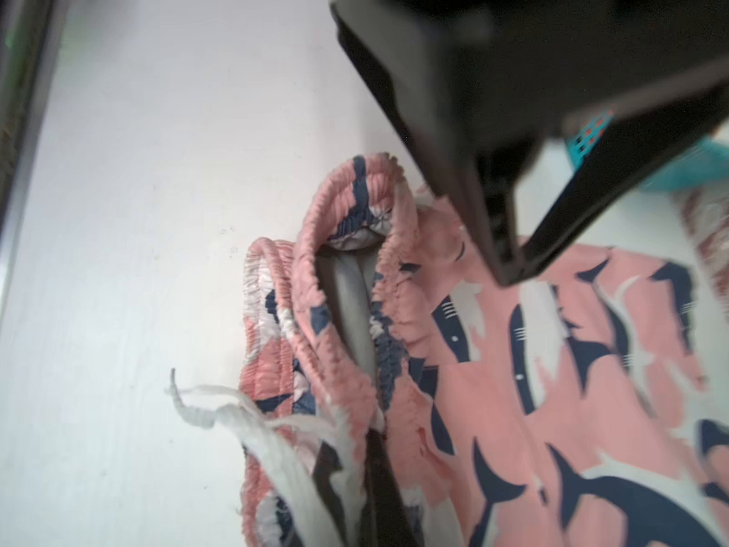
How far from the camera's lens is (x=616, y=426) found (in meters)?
0.258

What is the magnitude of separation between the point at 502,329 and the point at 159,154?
27.8 centimetres

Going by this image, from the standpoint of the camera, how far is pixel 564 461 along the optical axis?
0.238m

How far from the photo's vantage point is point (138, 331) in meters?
0.158

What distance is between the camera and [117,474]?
0.139 meters

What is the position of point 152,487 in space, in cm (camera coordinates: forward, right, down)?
(14.2, -10.2, 9.6)

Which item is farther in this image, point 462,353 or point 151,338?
point 462,353

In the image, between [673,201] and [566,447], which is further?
[673,201]

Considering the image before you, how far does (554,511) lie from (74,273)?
13.04 inches

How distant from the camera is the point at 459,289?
0.828 ft

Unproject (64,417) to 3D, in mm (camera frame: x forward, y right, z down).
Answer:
(137, -141, 63)

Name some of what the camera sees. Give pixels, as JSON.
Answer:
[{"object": "white drawstring", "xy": [252, 427]}]

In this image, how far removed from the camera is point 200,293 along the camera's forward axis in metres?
0.175

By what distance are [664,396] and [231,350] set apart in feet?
1.205

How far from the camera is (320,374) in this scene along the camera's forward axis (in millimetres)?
94

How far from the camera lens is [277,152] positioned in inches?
8.83

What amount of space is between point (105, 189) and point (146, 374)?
0.104m

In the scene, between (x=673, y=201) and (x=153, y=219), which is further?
(x=673, y=201)
